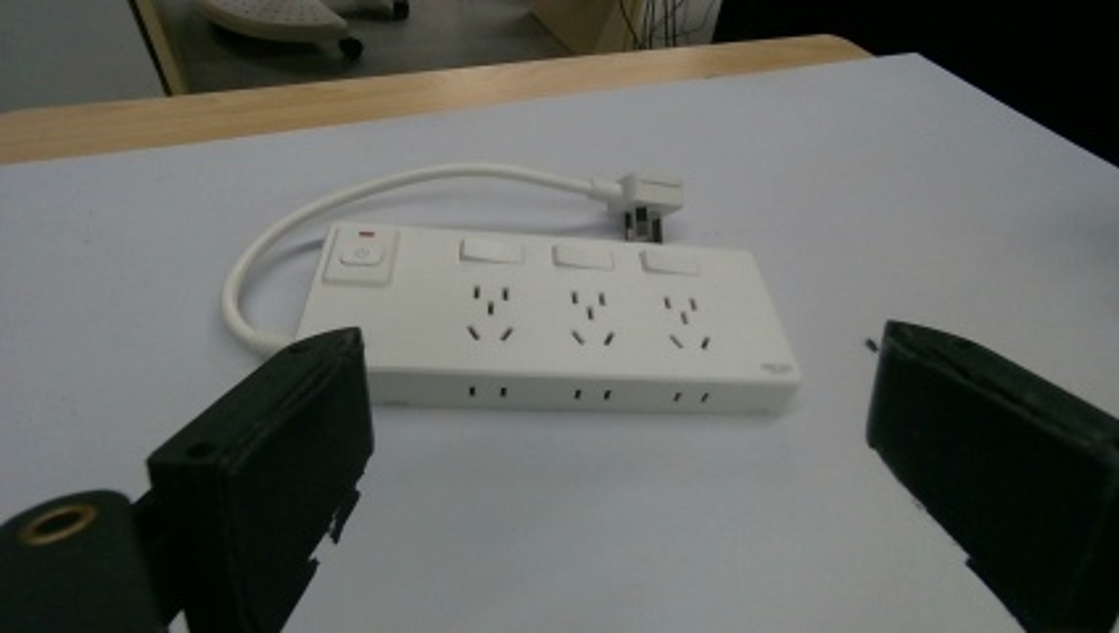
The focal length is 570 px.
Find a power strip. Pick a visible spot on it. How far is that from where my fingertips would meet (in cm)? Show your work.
Where the fingertips would meet: pixel (611, 349), depth ≈ 11.2 cm
Power strip: pixel (510, 323), depth ≈ 24.5 cm
Ahead = object depth − fingertip depth = 24.5 − 11.2 = 13.3 cm
Right of the fingertips ≈ -3.1 cm
Down from the fingertips ≈ -0.3 cm
Total distance = √(ahead² + right² + down²) = √(13.3² + (-3.1)² + (-0.3)²) = 13.7 cm
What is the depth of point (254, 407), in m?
0.069
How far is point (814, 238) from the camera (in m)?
0.362
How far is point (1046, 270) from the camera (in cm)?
37.8
